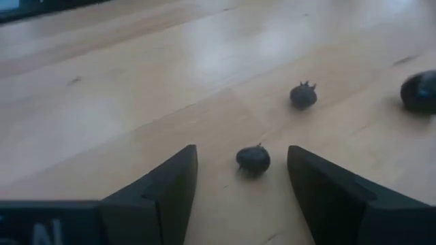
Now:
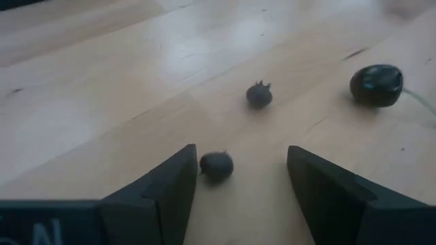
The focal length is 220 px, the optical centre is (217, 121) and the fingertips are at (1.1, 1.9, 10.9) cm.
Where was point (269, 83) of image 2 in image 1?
[315, 84]
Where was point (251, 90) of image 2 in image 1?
[295, 91]
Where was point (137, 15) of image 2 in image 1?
[181, 17]
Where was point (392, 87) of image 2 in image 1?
out of view
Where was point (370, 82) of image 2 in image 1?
[424, 88]
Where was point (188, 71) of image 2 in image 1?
[229, 70]
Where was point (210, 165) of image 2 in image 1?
[247, 159]
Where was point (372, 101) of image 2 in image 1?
[425, 108]
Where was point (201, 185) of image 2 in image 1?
[238, 178]
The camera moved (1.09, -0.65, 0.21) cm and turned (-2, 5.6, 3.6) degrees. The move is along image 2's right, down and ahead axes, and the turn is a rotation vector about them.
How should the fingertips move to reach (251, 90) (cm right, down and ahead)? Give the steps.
Same point in image 1: (295, 91)
Lens distortion: small
Corrected for the turn = (295, 91) rotated by (2, -5.6, -3.6) degrees = (270, 80)
Parallax in x = 270 - 251 = 19 px
Pixels from centre = 270 - 217 = 53 px
Depth = (focal length * move right - pixels from centre * move ahead) / parallax = (220 * 1.09 - 53 * 0.21) / 19 = (239.8 - 11.13) / 19 = 228.67 / 19 = 12.0 cm
Right of the camera = (x - centre x) * depth / focal length = (251 - 217) * 12.0 / 220 = 1.9 cm
Down from the camera = (y - centre y) * depth / focal length = (90 - 121) * 12.0 / 220 = -1.7 cm
From the fingertips = (right, down, depth) - fingertips = (1.9, -1.7, 12.0) - (1.1, 1.9, 10.9) = (0.8, -3.6, 1.1) cm
Between the fingers? no
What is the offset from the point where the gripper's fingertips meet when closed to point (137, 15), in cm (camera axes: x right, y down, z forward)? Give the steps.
Same point in image 1: (181, 17)
Lens distortion: small
Corrected for the turn = (181, 17) rotated by (2, -5.6, -3.6) degrees = (151, 8)
Parallax in x = 151 - 137 = 14 px
Pixels from centre = 151 - 217 = -66 px
Depth = (focal length * move right - pixels from centre * move ahead) / parallax = (220 * 1.09 - (-66) * 0.21) / 14 = (239.8 - (-13.86)) / 14 = 253.66 / 14 = 18.1 cm
Right of the camera = (x - centre x) * depth / focal length = (137 - 217) * 18.1 / 220 = -6.6 cm
Down from the camera = (y - centre y) * depth / focal length = (15 - 121) * 18.1 / 220 = -8.7 cm
From the fingertips = (right, down, depth) - fingertips = (-6.6, -8.7, 18.1) - (1.1, 1.9, 10.9) = (-7.7, -10.6, 7.2) cm
Between the fingers? no
